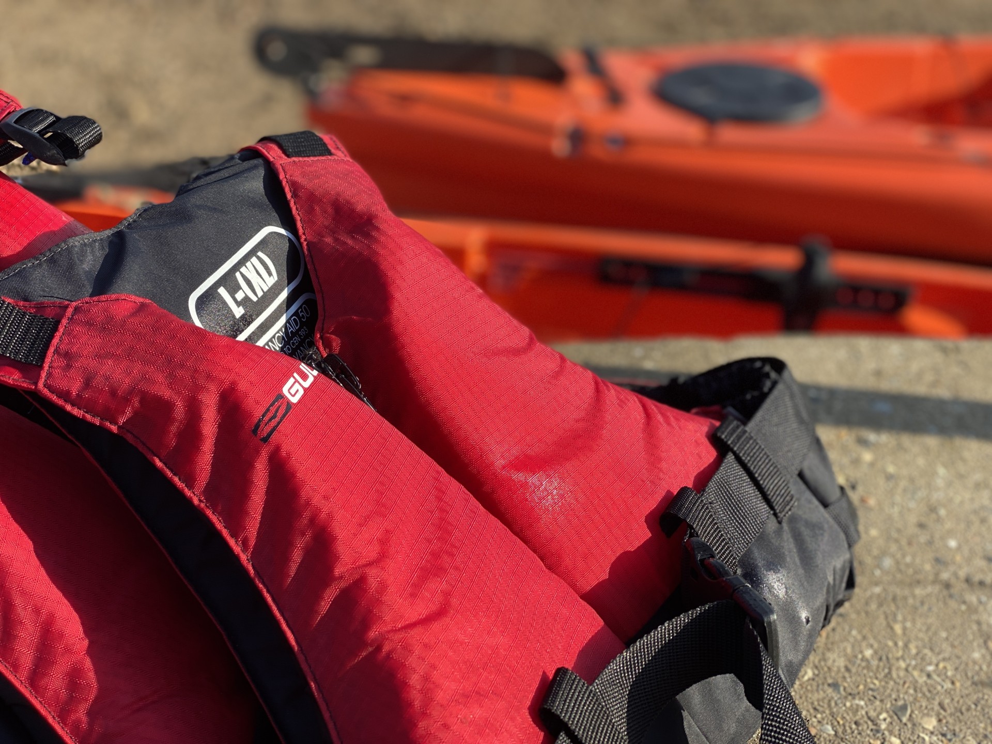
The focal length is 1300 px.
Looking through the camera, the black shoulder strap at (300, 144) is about 75.6 cm away.
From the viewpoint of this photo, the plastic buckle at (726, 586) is 66.8 cm away.
